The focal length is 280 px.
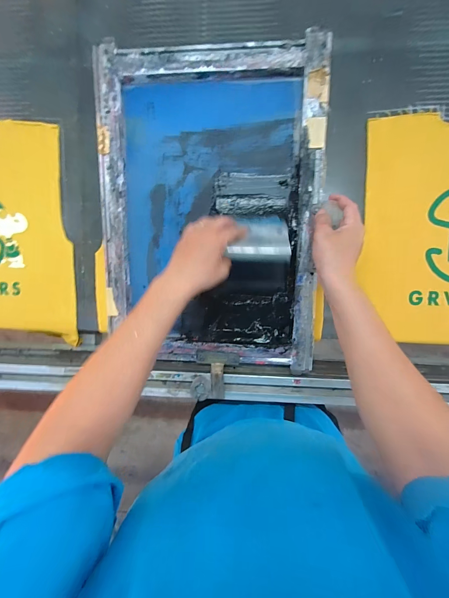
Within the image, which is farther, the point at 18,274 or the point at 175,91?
the point at 18,274

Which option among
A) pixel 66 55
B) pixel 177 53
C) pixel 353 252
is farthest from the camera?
pixel 66 55

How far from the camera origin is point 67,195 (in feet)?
1.848

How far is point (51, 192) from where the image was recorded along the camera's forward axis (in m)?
0.559

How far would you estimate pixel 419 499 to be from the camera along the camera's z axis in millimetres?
254

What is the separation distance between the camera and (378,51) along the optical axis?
49.0cm

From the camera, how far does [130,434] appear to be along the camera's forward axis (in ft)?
4.681

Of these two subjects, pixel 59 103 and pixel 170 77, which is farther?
pixel 59 103

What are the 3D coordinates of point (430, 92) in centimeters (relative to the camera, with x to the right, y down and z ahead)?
(37.4, -37.5, 50.1)

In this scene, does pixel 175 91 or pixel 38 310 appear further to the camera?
pixel 38 310

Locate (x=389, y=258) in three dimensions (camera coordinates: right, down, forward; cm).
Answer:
(32.0, -7.9, 53.4)

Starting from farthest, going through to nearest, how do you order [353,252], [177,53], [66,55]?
[66,55] > [177,53] > [353,252]

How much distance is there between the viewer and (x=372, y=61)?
19.42 inches

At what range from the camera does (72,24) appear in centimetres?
53.8

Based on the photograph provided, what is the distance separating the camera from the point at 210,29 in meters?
0.522

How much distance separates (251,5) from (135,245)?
19.86 inches

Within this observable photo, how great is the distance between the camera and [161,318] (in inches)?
13.80

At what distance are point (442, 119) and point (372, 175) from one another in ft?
0.473

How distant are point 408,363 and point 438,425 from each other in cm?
7.4

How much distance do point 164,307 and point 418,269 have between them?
0.480m

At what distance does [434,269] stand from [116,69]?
0.683m

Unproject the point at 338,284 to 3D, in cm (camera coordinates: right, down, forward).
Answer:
(15.9, -2.0, 38.3)

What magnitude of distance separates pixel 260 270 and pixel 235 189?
15.9 centimetres
